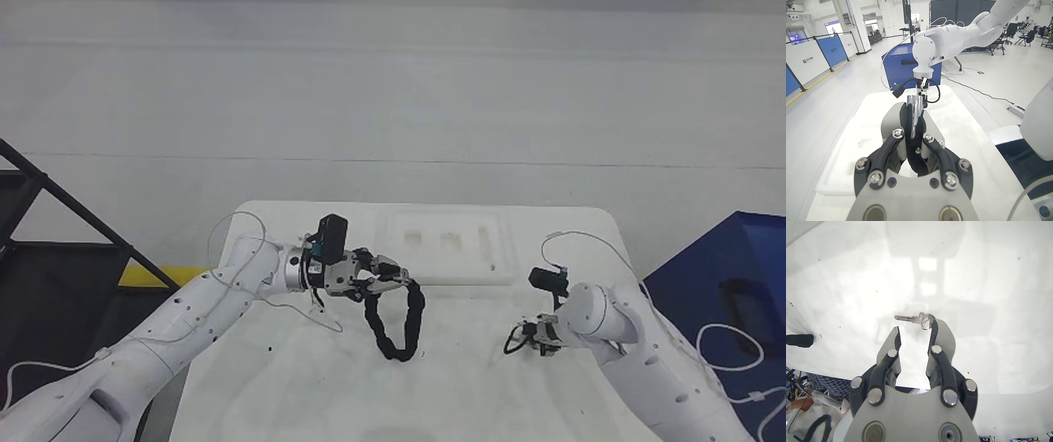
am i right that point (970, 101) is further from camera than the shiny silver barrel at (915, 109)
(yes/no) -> Yes
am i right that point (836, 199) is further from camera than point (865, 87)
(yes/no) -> No
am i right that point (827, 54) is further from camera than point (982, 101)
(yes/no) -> Yes
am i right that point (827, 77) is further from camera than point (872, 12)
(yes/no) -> No
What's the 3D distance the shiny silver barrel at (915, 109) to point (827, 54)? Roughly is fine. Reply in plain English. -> distance from the shiny silver barrel at (915, 109) to point (827, 54) is roughly 16 ft
